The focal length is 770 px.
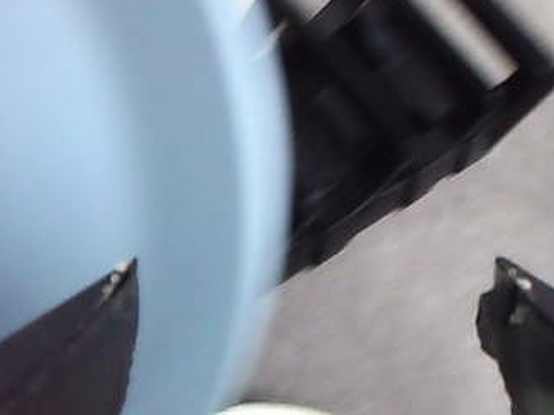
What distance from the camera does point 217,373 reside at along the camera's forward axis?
0.18 metres

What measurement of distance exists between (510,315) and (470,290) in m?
0.29

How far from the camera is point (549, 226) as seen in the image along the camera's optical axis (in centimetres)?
45.3

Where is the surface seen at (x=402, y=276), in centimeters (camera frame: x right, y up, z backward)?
(6.3, -3.5, -39.0)

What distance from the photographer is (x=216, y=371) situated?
6.98 inches

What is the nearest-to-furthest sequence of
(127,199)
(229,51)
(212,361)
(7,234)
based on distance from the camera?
(229,51) → (212,361) → (127,199) → (7,234)

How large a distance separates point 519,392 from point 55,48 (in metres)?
0.16

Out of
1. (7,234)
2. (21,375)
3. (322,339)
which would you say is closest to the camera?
(21,375)

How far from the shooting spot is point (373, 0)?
1.353 feet

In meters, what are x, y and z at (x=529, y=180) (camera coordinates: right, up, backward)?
(0.156, 0.017, -0.469)

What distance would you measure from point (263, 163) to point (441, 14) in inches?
15.54

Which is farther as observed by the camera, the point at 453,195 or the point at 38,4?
the point at 453,195

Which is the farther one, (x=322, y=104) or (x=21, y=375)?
(x=322, y=104)

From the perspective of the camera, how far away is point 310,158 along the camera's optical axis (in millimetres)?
385

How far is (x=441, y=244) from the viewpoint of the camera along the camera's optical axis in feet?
1.35

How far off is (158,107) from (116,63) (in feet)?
0.06

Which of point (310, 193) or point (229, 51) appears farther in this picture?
point (310, 193)

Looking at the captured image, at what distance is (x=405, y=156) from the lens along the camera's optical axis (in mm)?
384

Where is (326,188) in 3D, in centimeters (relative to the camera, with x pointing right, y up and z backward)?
(2.4, 0.9, -36.9)

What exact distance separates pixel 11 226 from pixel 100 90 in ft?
0.18

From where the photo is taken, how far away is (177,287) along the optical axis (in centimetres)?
19.8

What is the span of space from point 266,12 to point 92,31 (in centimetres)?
17.0

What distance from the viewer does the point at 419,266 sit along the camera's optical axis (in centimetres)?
39.8
